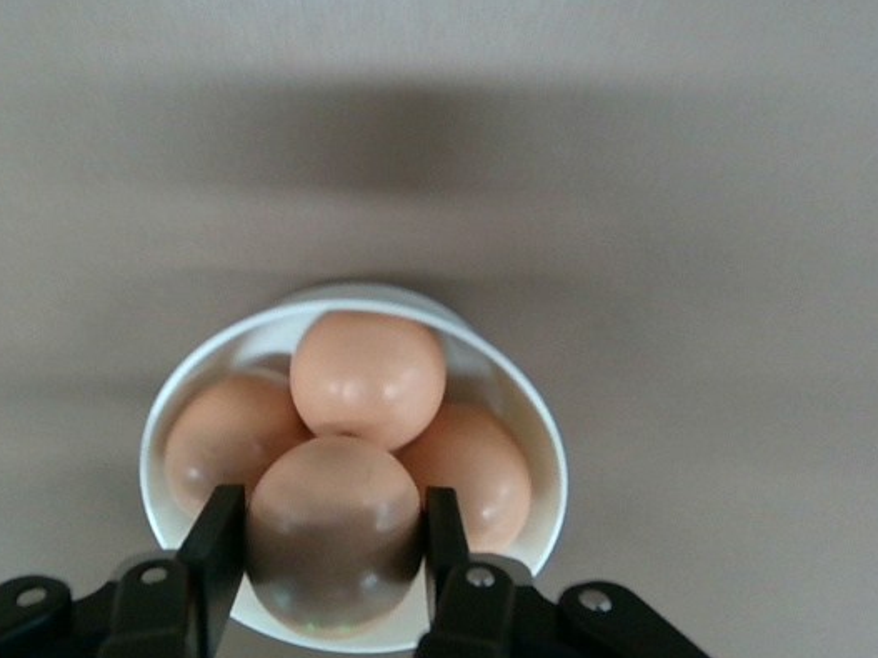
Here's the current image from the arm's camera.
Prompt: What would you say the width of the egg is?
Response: 3.8 centimetres.

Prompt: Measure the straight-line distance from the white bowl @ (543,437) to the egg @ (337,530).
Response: 7.2 centimetres.

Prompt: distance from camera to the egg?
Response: 13.4 centimetres.

